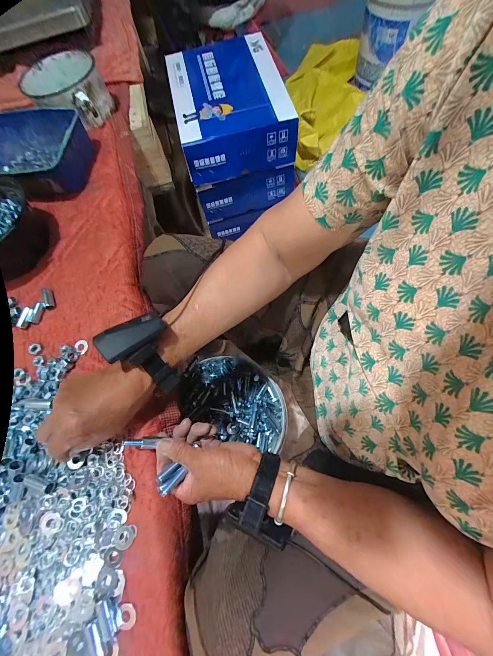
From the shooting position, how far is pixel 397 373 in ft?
0.86

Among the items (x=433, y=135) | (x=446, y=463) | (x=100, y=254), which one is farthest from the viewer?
(x=100, y=254)

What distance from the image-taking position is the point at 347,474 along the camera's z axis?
0.37m

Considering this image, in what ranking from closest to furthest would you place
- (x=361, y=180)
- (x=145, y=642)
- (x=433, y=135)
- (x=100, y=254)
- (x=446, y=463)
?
(x=433, y=135)
(x=446, y=463)
(x=361, y=180)
(x=145, y=642)
(x=100, y=254)

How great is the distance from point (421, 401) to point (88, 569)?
38.4cm

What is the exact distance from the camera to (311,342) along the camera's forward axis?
412 mm

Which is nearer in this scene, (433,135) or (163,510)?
(433,135)

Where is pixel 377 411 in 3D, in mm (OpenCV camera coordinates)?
(140, 89, 290)

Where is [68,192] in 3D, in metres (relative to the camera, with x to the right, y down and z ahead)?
(-0.324, -0.248, 0.495)

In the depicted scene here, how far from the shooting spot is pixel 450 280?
210mm

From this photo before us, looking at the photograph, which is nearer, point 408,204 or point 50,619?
point 408,204

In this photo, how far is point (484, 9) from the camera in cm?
14.2

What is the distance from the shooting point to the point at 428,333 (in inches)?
9.08

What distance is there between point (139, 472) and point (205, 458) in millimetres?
94

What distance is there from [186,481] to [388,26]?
1.55 meters

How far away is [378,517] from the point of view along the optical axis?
0.26 metres

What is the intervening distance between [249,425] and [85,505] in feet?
0.97

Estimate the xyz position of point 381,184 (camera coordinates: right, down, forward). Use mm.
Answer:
(113, -121, 229)

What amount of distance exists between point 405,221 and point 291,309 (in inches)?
8.62

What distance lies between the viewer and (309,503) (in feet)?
0.91

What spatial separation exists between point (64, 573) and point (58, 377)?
219mm

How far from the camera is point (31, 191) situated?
1.524 feet

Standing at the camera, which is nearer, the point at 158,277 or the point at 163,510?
the point at 163,510
